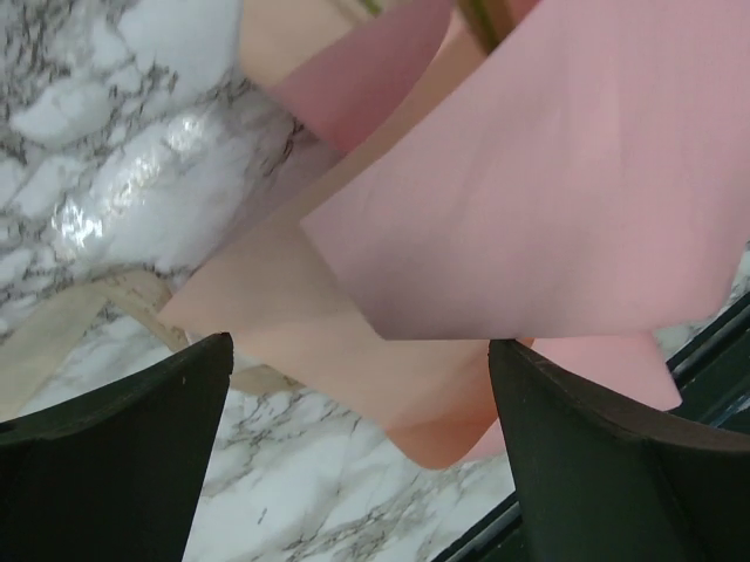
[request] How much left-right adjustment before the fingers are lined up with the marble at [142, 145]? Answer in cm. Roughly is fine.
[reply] 10 to the left
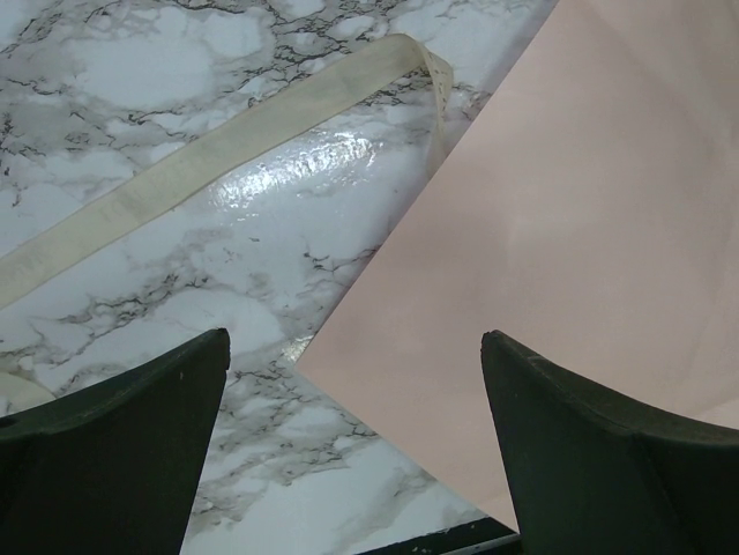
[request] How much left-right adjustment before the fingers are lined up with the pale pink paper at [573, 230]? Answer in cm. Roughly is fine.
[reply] 13 to the right
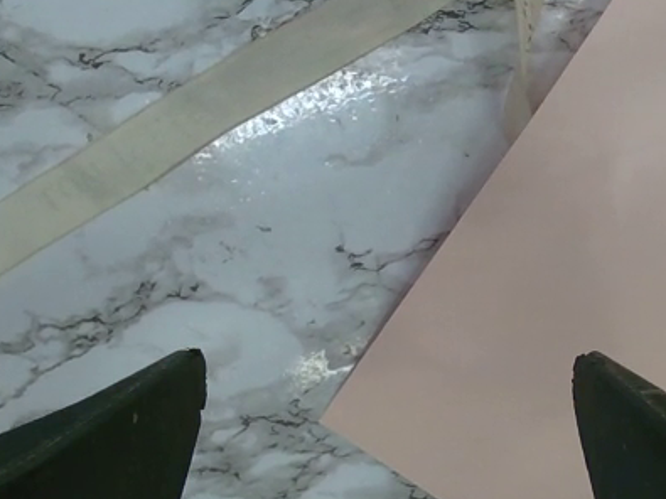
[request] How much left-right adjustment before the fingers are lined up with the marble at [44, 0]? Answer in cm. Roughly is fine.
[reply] 14 to the left
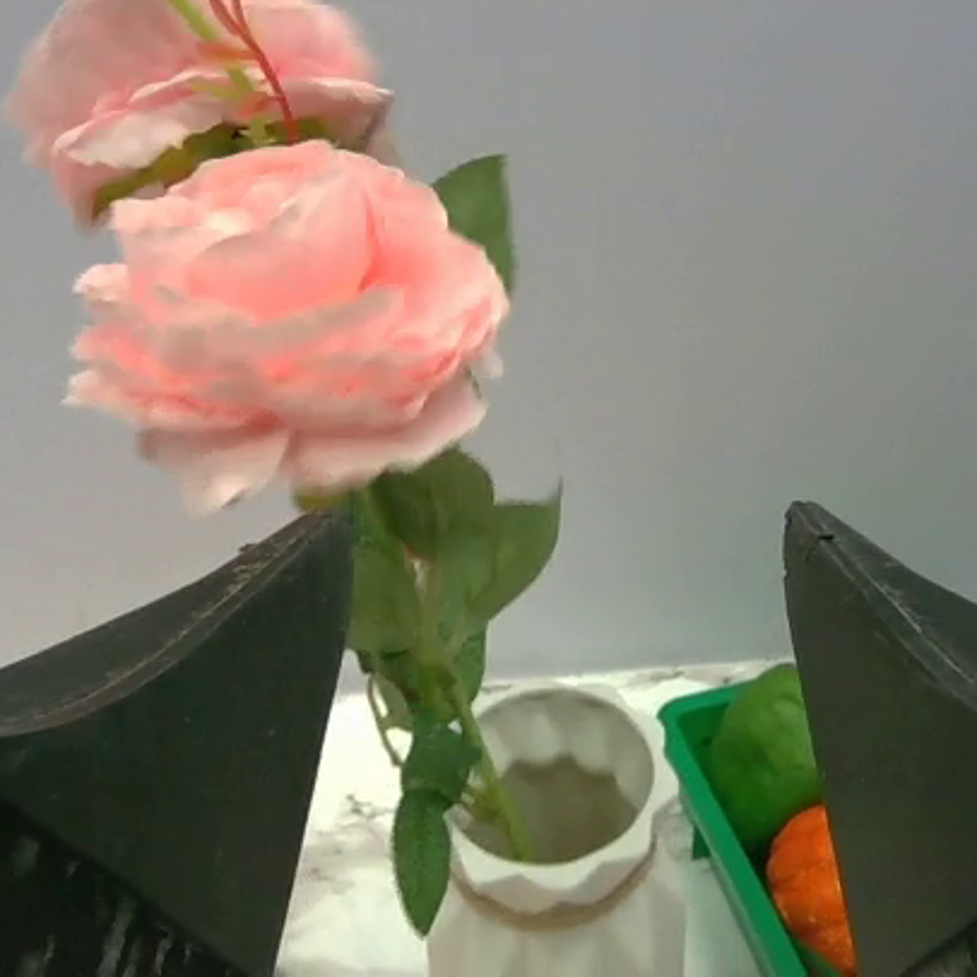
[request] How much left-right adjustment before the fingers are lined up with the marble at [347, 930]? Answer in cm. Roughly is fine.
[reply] 12 to the left
